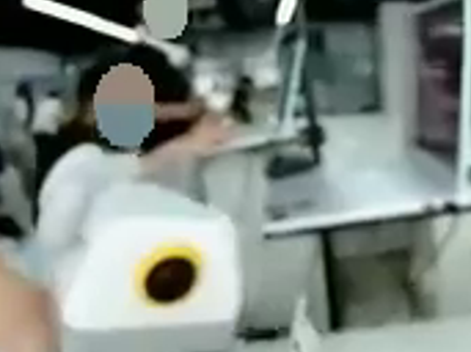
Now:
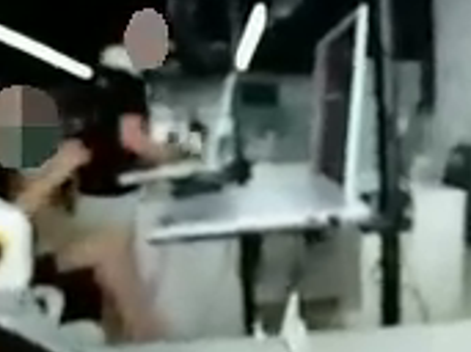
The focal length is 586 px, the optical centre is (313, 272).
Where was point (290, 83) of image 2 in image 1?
[336, 31]
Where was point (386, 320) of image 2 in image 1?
out of view
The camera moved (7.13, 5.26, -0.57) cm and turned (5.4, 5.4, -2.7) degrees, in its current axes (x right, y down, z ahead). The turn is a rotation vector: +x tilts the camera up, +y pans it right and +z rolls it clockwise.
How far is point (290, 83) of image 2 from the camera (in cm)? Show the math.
Match in image 1: (336, 31)
Lens distortion: too large to triangulate
Depth ≈ 444.5 cm
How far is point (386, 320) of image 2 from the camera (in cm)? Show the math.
Match in image 1: out of view, so can't triangulate
Depth ≈ 91.0 cm
